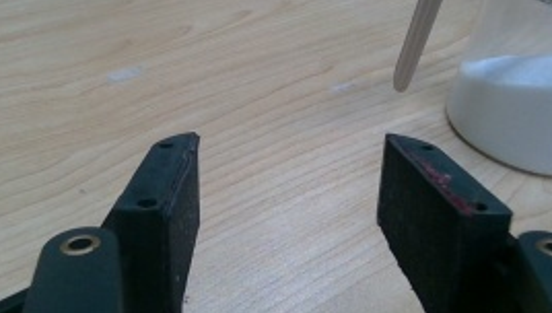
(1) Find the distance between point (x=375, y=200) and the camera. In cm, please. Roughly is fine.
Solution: Its depth is about 19 centimetres.
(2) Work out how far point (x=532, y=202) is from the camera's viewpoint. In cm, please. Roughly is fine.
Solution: Roughly 19 centimetres from the viewpoint.
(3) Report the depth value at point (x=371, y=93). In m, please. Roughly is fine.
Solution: The camera is 0.25 metres from point (x=371, y=93).
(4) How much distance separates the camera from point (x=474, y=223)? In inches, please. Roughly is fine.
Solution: Close to 3 inches.
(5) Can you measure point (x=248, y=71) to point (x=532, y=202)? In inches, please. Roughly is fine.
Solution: Close to 6 inches.
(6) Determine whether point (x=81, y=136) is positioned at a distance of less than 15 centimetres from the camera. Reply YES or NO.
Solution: NO
